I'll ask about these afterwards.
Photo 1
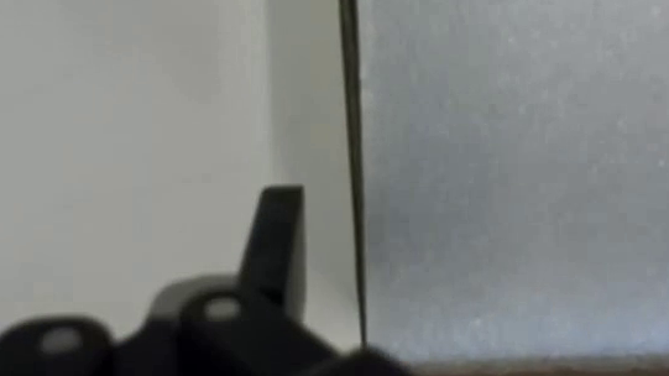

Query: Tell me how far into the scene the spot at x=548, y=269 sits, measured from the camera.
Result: Around 21.6 cm.
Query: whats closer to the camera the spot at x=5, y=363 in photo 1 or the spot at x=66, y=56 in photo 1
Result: The spot at x=5, y=363 in photo 1.
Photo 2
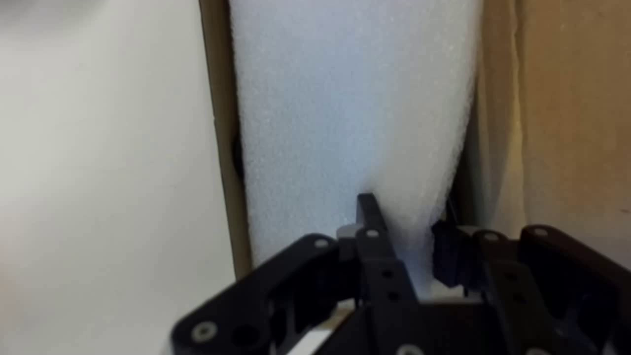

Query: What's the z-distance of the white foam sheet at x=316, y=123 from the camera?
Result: Around 19.5 cm.
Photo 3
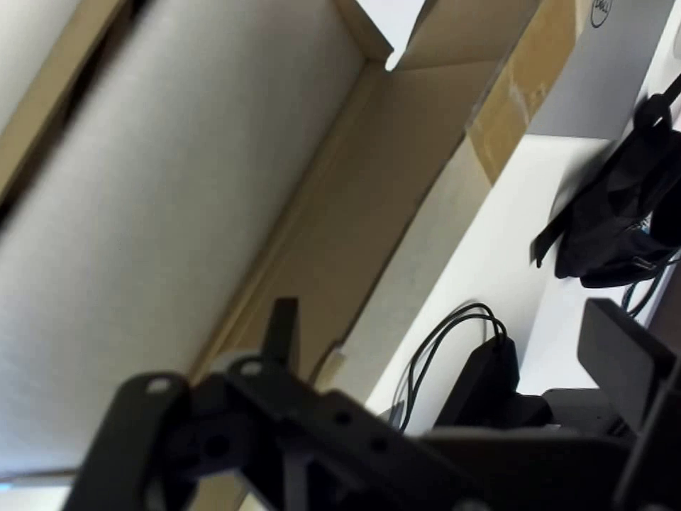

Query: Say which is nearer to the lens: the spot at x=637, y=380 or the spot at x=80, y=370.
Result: The spot at x=637, y=380.
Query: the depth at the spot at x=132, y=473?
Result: Around 8.4 cm.
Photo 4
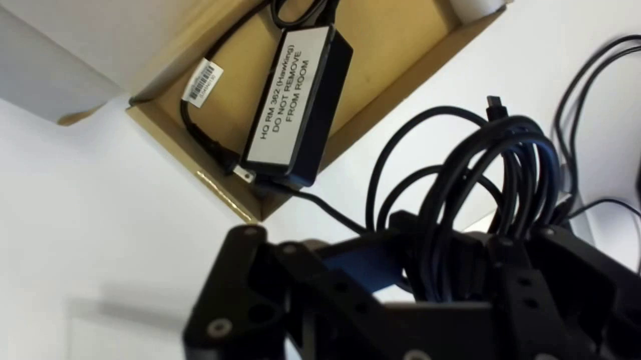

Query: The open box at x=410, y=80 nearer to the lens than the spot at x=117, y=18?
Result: No.
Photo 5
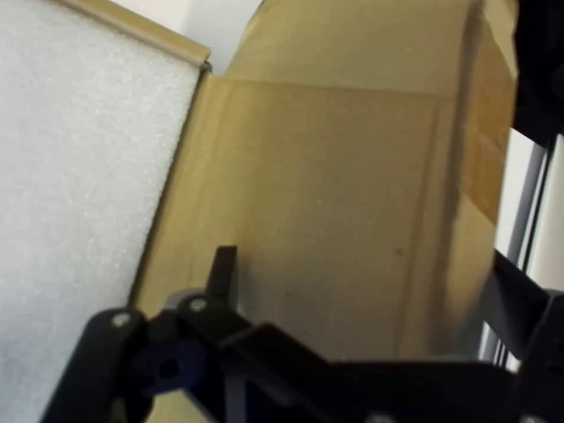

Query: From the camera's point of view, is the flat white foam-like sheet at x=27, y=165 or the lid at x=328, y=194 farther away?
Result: The flat white foam-like sheet.
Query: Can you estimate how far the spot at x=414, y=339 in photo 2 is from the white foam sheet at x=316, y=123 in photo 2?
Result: Around 13.8 cm.
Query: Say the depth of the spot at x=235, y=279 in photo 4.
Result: Around 10.1 cm.
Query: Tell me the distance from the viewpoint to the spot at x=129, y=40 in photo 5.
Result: Around 21.2 cm.
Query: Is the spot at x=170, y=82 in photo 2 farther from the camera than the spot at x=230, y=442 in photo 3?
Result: Yes.
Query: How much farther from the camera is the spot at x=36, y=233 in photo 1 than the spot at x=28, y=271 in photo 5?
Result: 3.6 cm.
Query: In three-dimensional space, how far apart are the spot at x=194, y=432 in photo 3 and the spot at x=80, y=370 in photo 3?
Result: Around 19.7 cm.
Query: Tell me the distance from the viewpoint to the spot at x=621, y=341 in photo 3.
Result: Around 13.8 cm.
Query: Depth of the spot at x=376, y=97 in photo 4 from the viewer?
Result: Around 35.8 cm.
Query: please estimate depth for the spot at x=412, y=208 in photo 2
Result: Around 18.1 cm.
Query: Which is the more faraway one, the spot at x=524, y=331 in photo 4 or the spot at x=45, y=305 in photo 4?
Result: The spot at x=45, y=305 in photo 4.
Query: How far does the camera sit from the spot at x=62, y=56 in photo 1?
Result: Around 20.6 cm.
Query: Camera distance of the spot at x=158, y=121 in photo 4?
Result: Around 28.5 cm.
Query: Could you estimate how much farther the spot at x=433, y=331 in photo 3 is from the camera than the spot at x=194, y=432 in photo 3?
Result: Around 47.0 cm.
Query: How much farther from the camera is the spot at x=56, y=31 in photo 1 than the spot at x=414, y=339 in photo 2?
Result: 13.1 cm.
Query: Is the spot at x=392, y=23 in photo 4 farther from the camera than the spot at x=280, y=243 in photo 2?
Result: Yes.
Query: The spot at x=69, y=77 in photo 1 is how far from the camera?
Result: Around 20.8 cm.
